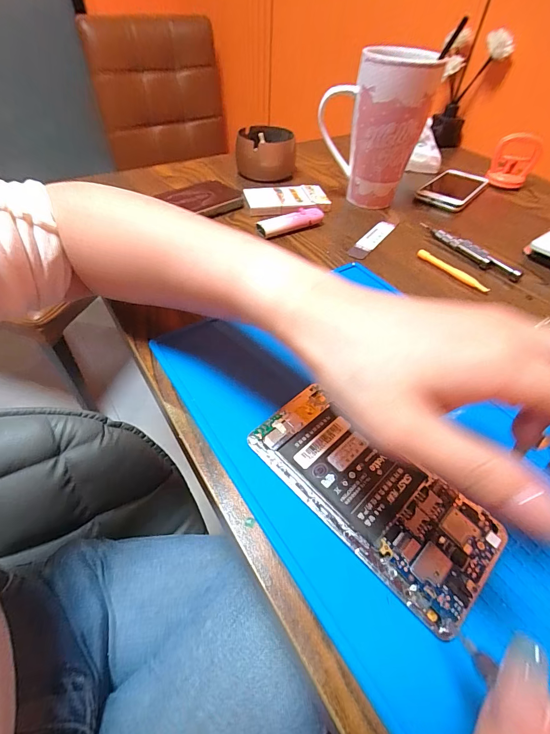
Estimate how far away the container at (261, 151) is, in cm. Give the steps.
Edges: (235, 154), (295, 154)
True size across the view ~ 9.0 cm
Apparent size = 295 - 235 = 60 px
Focal length ~ 340 px
Distance from the camera = focal length * true size / apparent size = 340 * 9.0 / 60 = 51.0 cm
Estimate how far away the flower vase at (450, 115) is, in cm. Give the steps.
Edges: (507, 30), (438, 147)
True size across the view ~ 23.8 cm
Apparent size = sqrt((507 - 438)**2 + (147 - 30)**2) = 136 px
Distance from the camera = focal length * true size / apparent size = 340 * 23.8 / 136 = 59.5 cm
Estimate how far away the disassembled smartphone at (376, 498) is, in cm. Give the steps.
Edges: (288, 401), (479, 593)
True size across the view ~ 15.8 cm
Apparent size = sqrt((479 - 288)**2 + (593 - 401)**2) = 271 px
Distance from the camera = focal length * true size / apparent size = 340 * 15.8 / 271 = 19.8 cm
